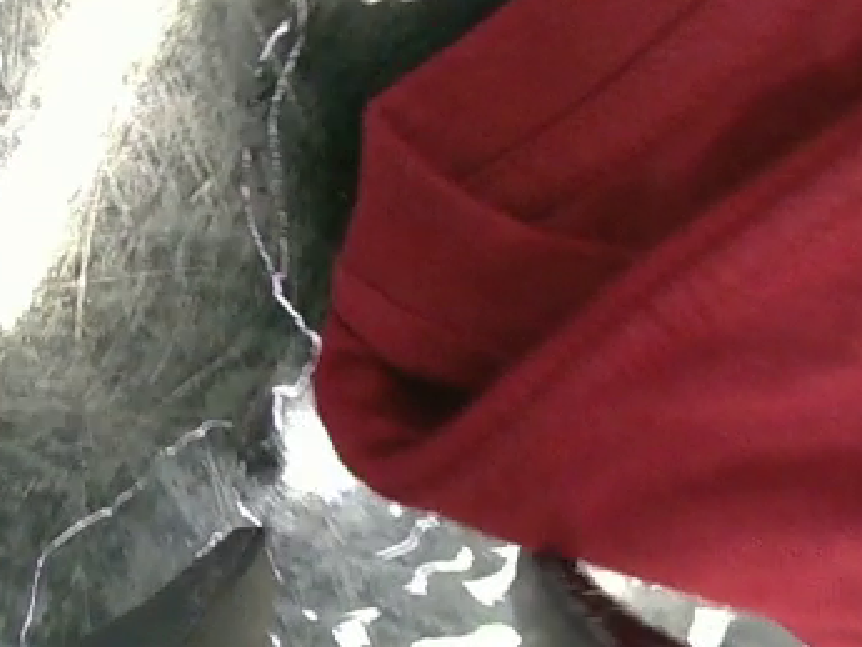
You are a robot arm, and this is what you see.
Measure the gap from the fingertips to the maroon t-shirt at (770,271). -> 6.9 centimeters
